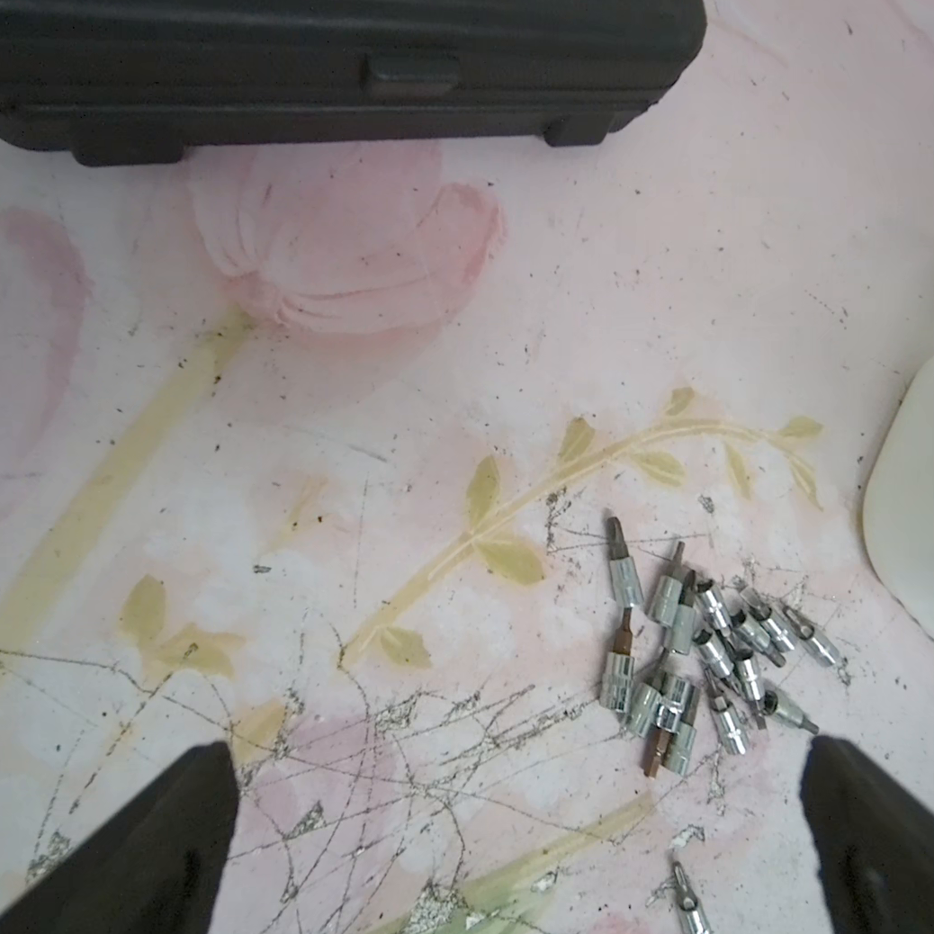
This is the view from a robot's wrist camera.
- Operator question: how far should I jog the arm left/right and up/down to center on the black tool case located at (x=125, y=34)? Give it in cm.
- 9.3 cm left, 10.3 cm up
- What's the depth of the black tool case in this frame? Give it in cm.
- 14.3 cm
